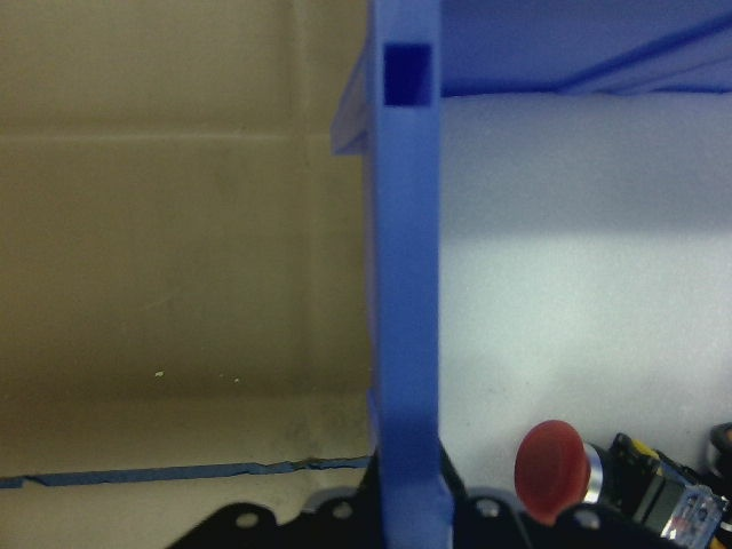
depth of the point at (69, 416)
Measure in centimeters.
36.1 cm
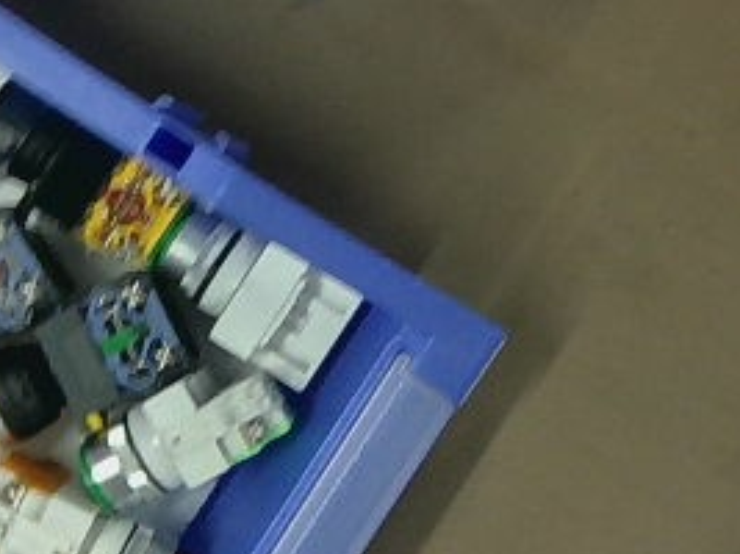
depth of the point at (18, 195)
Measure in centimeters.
43.2 cm
